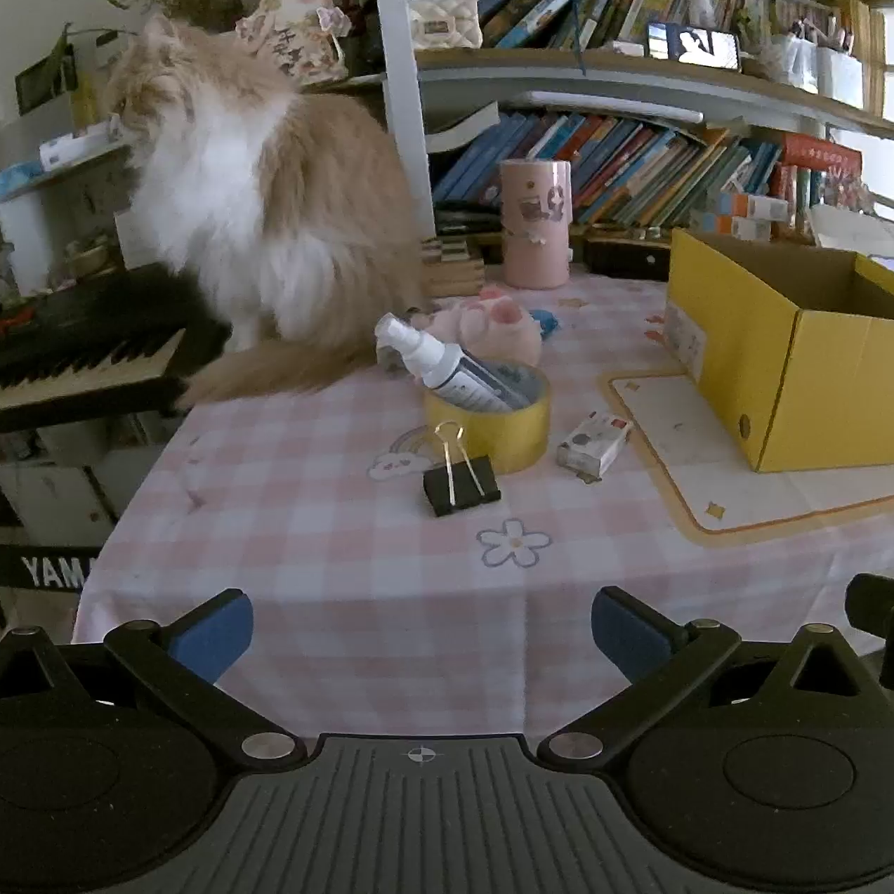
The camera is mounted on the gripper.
With the black keyboard at (x=36, y=374) as reference, camera depth of the white spray bottle: closer.
Pushing the yellow tape roll to the black keyboard at (x=36, y=374) moves it, in depth from the camera, farther
In this photo, the way the white spray bottle must go, left or right, to reach the black keyboard at (x=36, y=374) is left.
To reach the small white packet, the black keyboard at (x=36, y=374) would have to move horizontally in the image, toward the right.
In image terms, the vertical direction the yellow tape roll must move to reach the fluffy cat is up.
